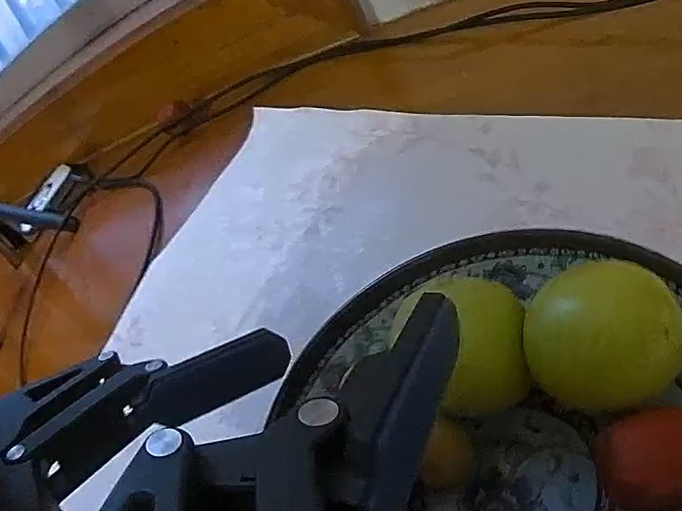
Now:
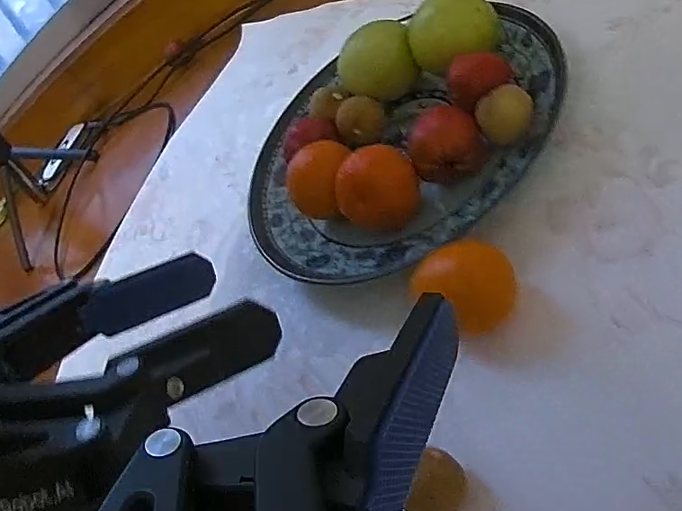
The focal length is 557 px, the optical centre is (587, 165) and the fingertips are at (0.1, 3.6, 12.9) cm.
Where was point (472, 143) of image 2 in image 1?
out of view
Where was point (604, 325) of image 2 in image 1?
out of view
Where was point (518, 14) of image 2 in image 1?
out of view
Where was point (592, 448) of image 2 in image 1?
out of view
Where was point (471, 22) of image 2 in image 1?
[650, 350]
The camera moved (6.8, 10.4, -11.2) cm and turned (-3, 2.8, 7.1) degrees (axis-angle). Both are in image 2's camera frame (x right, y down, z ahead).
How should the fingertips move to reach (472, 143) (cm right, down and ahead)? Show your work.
Same point in image 1: out of view, so can't triangulate
Depth by eye: about 21.9 cm
Right of the camera = (x - centre x) * depth / focal length = (472 - 587) * 21.9 / 557 = -4.5 cm
Down from the camera = (y - centre y) * depth / focal length = (143 - 165) * 21.9 / 557 = -0.9 cm
Offset = (right, down, depth) - fingertips = (-4.5, -0.9, 21.9) - (0.1, 3.6, 12.9) = (-4.6, -4.5, 9.0) cm
Would the fingertips close on that exact spot? no
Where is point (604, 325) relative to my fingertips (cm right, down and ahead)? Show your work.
Same point in image 1: out of view, so can't triangulate
Depth by eye: about 18.0 cm
Right of the camera = (x - centre x) * depth / focal length = (604 - 587) * 18.0 / 557 = 0.5 cm
Down from the camera = (y - centre y) * depth / focal length = (325 - 165) * 18.0 / 557 = 5.2 cm
Offset = (right, down, depth) - fingertips = (0.5, 5.2, 18.0) - (0.1, 3.6, 12.9) = (0.4, 1.6, 5.1) cm
Would the fingertips close on that exact spot? no
